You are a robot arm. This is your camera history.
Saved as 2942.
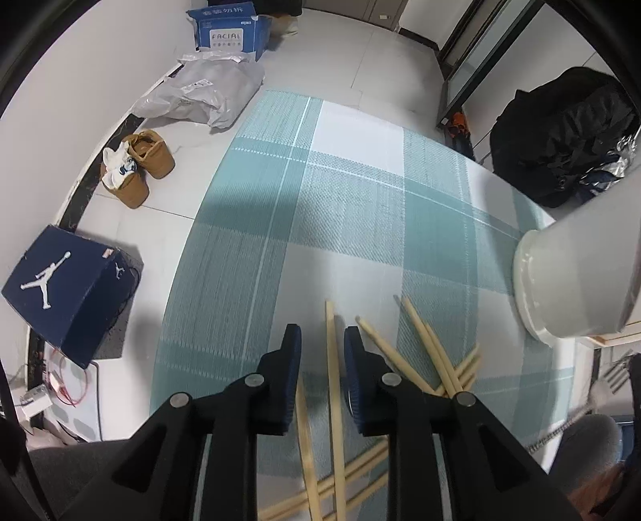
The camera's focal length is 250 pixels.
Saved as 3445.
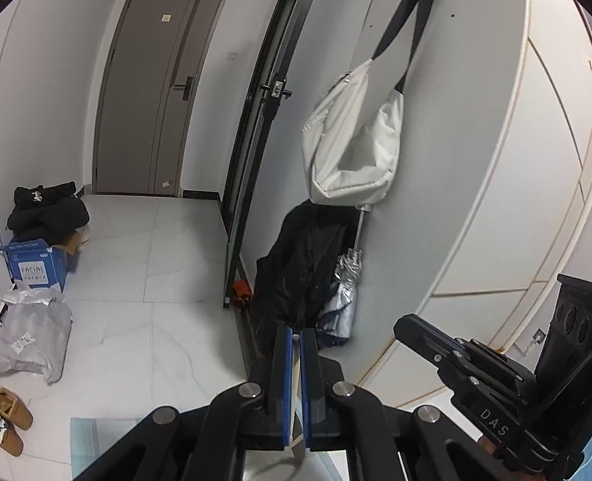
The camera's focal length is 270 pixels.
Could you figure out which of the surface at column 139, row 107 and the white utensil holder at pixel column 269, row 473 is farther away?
surface at column 139, row 107
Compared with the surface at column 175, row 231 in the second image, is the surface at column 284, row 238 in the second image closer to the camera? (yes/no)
Yes
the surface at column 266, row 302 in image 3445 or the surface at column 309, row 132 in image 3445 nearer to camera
surface at column 309, row 132 in image 3445
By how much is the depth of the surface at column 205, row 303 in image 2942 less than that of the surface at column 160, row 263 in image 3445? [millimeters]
1285
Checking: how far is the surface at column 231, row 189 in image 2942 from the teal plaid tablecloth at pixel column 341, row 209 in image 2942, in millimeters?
71
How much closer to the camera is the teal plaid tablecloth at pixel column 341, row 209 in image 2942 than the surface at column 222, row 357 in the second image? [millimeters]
833
